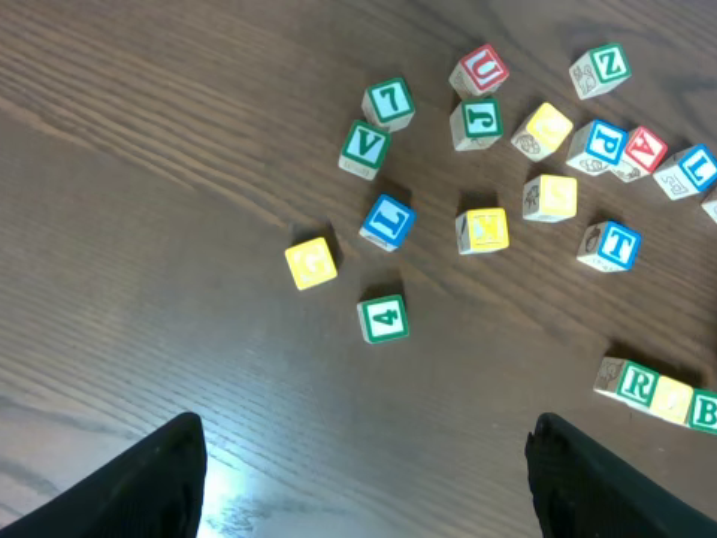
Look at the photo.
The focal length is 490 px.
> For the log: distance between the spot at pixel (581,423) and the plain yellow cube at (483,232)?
0.179 m.
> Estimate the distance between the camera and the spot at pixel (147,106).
0.375 m.
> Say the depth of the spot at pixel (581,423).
0.391 m.
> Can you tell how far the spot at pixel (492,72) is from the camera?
0.375 m.
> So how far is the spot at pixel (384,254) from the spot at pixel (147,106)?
0.217 m.
